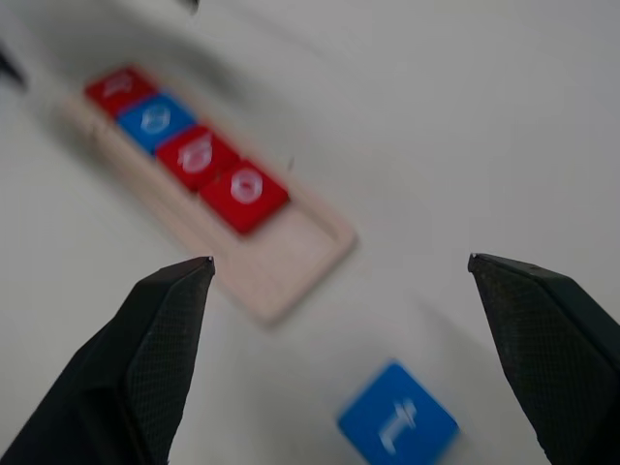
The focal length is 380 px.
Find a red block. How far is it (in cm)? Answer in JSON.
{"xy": [246, 196], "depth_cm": 15.9}
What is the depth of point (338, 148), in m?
0.194
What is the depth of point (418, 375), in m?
0.139
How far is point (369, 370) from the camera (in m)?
0.139
